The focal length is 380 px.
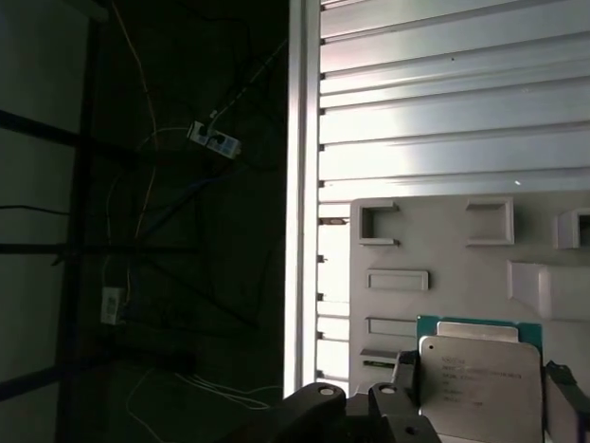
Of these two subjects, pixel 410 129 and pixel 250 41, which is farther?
pixel 250 41

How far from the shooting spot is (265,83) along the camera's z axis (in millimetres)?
1314

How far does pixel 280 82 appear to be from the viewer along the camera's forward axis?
129.4 centimetres

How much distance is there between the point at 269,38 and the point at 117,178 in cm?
79.8

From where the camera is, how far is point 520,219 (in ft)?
1.041

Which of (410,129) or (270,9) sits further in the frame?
(270,9)

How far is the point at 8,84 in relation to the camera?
1266 millimetres

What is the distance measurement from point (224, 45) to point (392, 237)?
1.280 m

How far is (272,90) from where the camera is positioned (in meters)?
1.302

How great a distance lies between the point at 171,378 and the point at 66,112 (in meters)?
1.117

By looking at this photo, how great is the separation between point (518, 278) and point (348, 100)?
22.5cm

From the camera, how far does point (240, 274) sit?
1288 mm

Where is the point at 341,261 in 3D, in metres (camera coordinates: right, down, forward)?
(0.045, 0.039, 0.368)

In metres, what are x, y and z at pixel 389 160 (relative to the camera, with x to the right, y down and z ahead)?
(0.091, -0.058, 0.362)

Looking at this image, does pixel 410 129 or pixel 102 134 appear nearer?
pixel 410 129

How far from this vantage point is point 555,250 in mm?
306

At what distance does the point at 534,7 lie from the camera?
1.088 feet
